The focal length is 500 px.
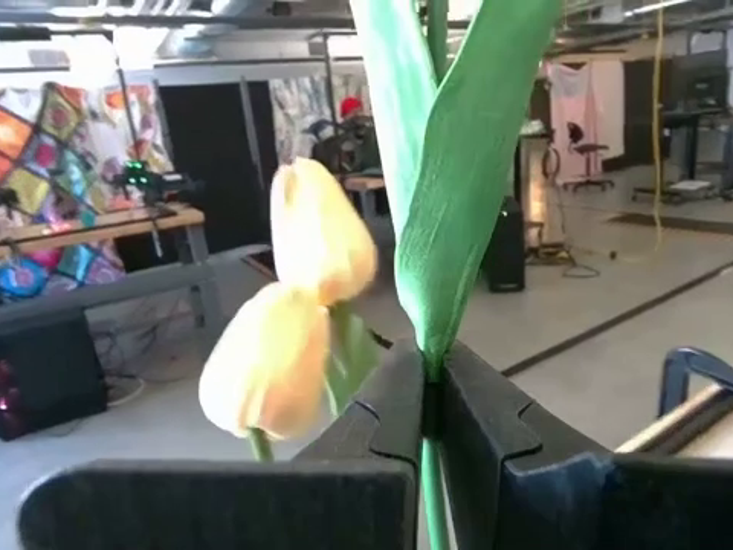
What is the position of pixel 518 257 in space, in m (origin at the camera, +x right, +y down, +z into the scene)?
(1.042, -0.119, 3.349)

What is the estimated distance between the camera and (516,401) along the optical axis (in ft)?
0.244

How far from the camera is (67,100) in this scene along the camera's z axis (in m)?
3.511

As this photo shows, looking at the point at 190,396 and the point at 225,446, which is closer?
the point at 225,446

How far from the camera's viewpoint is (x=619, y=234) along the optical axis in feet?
13.978

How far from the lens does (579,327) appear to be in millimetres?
2718

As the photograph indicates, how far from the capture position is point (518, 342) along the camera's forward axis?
265.3 centimetres

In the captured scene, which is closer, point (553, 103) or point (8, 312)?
point (8, 312)

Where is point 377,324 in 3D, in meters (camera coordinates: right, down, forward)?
(0.076, 0.313, 3.123)

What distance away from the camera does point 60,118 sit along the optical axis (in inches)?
137.20

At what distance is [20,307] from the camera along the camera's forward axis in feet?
7.839

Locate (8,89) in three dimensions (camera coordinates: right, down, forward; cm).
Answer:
(-233.3, -121.1, 329.7)

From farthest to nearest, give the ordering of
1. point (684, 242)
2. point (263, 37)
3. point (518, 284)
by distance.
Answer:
point (263, 37) > point (684, 242) > point (518, 284)

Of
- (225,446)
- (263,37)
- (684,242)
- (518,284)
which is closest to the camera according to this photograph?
(225,446)

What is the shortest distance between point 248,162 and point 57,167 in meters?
1.716

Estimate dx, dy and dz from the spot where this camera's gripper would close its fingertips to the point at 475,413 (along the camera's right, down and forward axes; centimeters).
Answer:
(0.1, 0.0, -3.9)

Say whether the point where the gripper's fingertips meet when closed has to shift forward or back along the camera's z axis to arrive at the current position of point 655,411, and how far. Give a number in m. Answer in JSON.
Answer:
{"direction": "forward", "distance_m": 1.809}

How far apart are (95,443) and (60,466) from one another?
0.161 meters

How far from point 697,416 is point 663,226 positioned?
4.474 meters

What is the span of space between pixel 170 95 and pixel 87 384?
9.230 ft

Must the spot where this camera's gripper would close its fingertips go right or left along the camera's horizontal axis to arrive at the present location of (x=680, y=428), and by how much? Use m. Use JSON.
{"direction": "right", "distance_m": 0.325}

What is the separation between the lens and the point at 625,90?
5.003 m

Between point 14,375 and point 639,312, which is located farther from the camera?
point 639,312

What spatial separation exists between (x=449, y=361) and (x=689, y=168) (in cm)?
585.9

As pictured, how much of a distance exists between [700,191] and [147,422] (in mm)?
5299

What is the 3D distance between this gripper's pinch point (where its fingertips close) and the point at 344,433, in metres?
0.047

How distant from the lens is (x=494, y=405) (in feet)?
0.238
